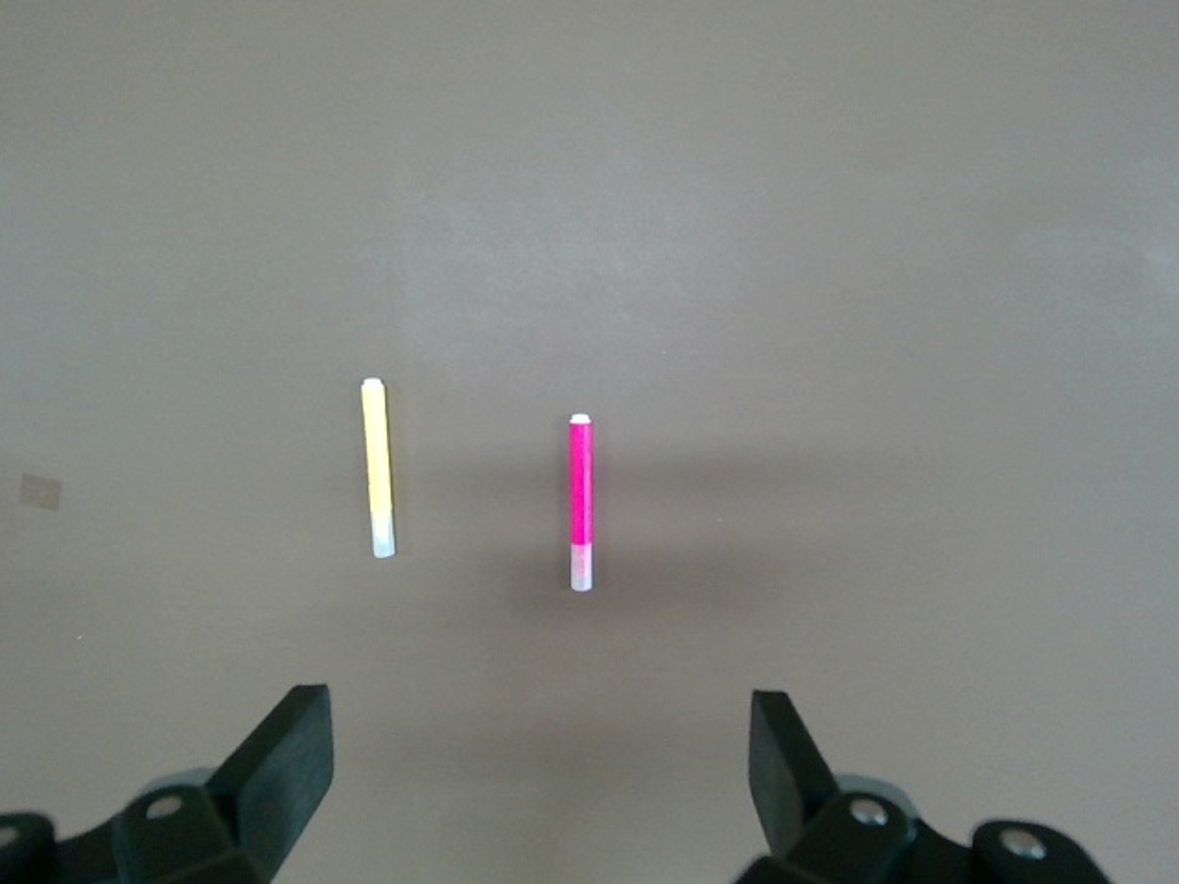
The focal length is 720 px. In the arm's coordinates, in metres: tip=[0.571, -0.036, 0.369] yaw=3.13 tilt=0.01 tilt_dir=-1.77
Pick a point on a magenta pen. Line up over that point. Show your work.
Magenta pen: at (583, 501)
Spot straight below the gripper: (574, 472)
Gap right in the picture ≈ 0.006 m
Gap up in the picture ≈ -0.022 m
Picture right, in the arm's axes = (cos(yaw), sin(yaw)) = (cos(3.13), sin(3.13)) = (-1.000, 0.012)
Picture up, in the arm's axes = (-sin(yaw), cos(yaw)) = (-0.012, -1.000)
Move = gap right × picture right + gap up × picture up = 0.006 × (-1.000, 0.012) + (-0.022) × (-0.012, -1.000) = (-0.006, 0.022) m
Goal = tip + move = (0.571, -0.036) + (-0.006, 0.022) = (0.565, -0.014) m
Length of the move = √((-0.006)² + 0.022²) = 0.023 m
Already lined up (within 0.02 m)? 0.023 ≥ 0.02, so no
